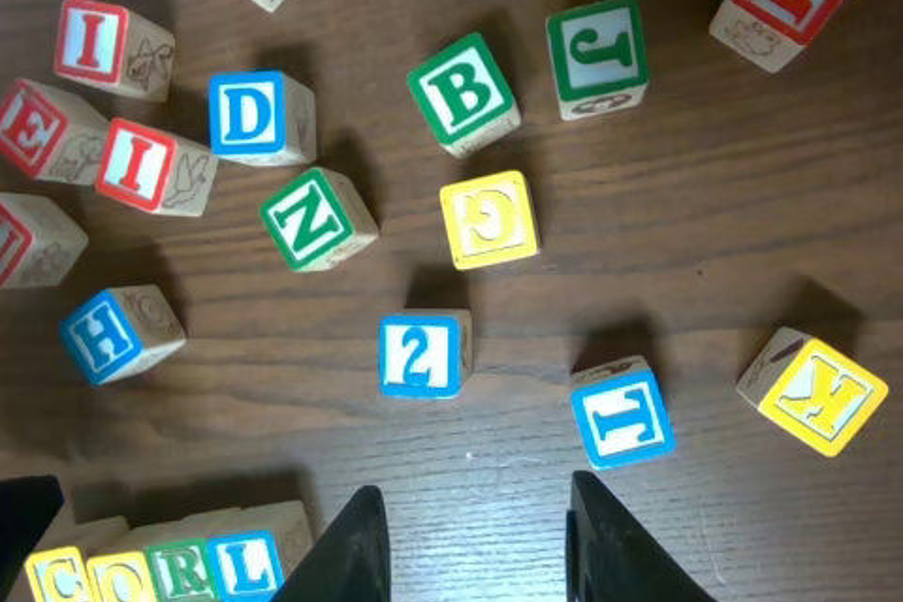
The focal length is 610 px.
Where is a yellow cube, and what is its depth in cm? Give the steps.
Position in the image: (486, 202)
Edges: (480, 179), (498, 262)
Span in pixels = √((498 − 480)² + (262 − 179)²) = 85 px
Actual span ≈ 3.0 cm
Distance = focal length × actual span / span in pixels = 610 × 3.0 / 85 = 21.5 cm
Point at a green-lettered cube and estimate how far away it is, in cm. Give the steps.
Position in the image: (593, 32)
Edges: (553, 67), (644, 49)
Span in pixels = √((644 − 553)² + (67 − 49)²) = 93 px
Actual span ≈ 3.0 cm
Distance = focal length × actual span / span in pixels = 610 × 3.0 / 93 = 19.7 cm
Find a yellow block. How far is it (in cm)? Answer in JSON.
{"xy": [121, 591], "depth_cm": 25.4}
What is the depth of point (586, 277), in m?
0.239
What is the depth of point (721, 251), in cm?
23.0
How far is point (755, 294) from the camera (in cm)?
22.9
